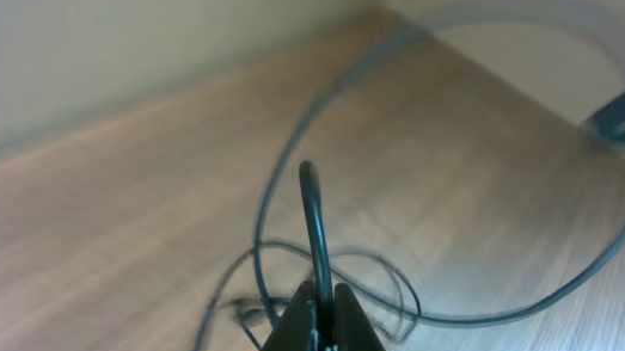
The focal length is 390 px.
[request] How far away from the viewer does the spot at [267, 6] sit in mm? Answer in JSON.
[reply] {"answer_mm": 561}
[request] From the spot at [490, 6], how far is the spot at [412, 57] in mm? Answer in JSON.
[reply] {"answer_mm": 175}
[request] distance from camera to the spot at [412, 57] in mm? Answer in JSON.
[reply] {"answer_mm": 715}
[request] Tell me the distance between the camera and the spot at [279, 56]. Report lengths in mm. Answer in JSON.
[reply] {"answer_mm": 620}
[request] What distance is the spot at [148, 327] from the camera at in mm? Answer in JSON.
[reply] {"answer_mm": 331}
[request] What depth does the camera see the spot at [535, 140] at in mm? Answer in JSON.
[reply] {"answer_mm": 632}
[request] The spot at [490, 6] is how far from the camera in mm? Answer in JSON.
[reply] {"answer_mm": 700}
